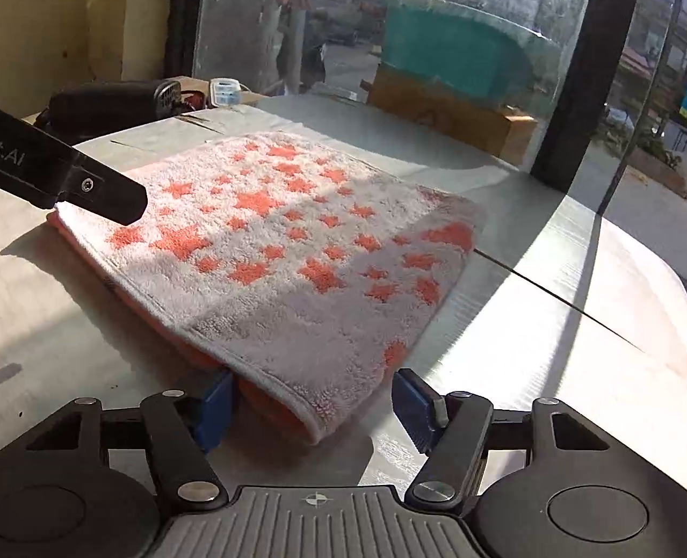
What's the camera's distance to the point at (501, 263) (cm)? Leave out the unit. 29.5
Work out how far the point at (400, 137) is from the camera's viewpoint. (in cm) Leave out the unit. 49.6
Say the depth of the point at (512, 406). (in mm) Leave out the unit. 185
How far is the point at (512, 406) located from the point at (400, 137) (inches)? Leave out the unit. 15.6
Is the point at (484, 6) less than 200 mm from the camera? no
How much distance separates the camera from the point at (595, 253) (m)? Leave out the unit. 0.375
